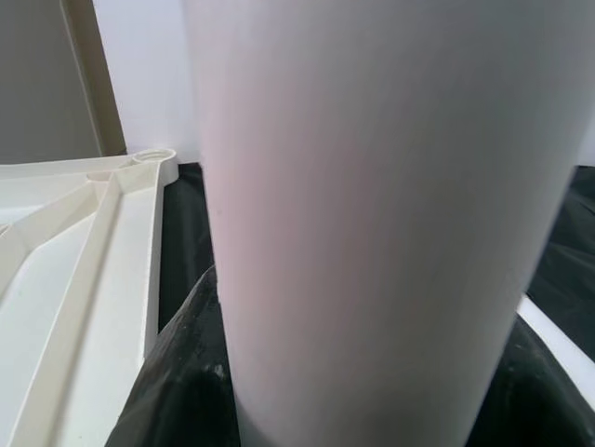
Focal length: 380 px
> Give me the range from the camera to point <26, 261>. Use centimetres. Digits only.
40.2
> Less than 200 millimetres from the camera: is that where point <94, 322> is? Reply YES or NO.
NO
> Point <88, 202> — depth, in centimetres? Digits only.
45.4
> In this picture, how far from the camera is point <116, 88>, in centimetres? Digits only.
46.1
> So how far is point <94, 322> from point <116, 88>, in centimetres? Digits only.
29.4
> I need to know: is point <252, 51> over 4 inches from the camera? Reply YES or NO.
NO
